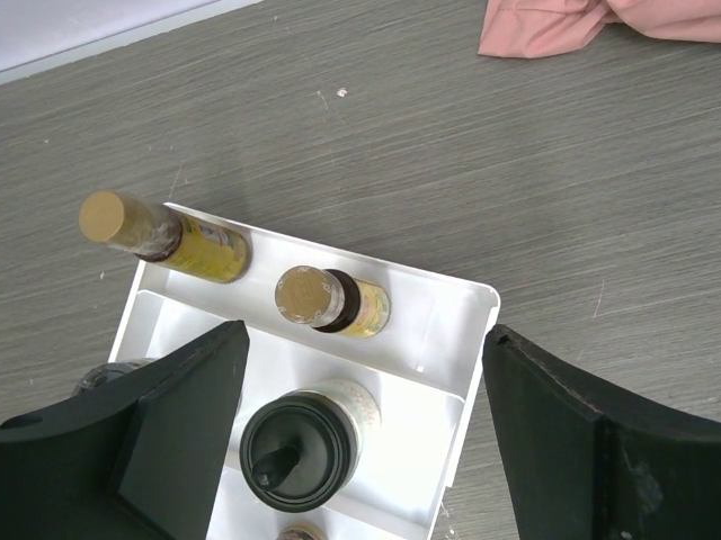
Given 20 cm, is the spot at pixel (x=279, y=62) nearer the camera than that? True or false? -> False
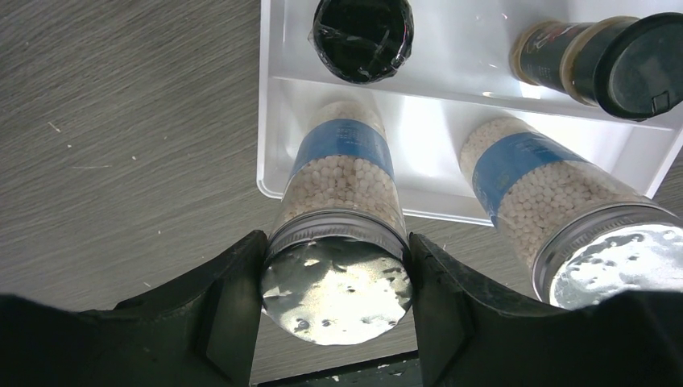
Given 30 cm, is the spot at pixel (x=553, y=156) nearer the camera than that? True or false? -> True
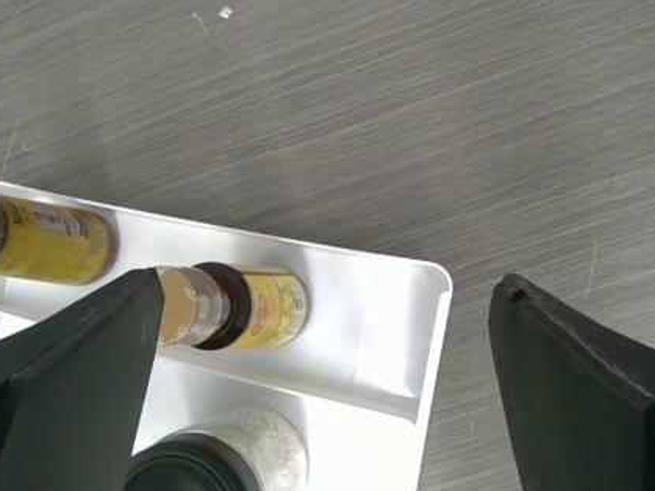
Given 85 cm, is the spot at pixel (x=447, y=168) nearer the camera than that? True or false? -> True
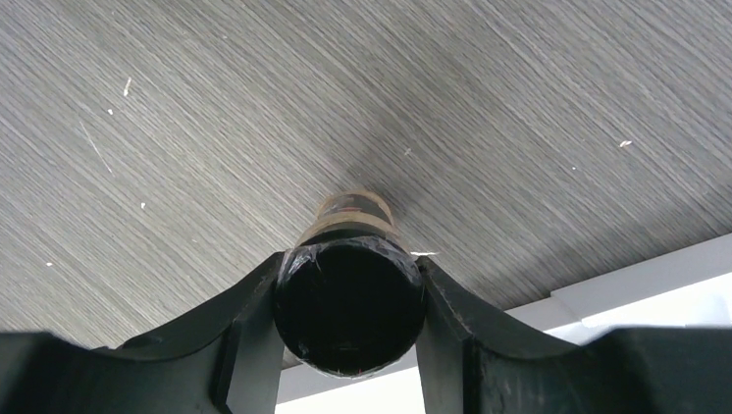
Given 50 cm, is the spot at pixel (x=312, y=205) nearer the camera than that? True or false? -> True
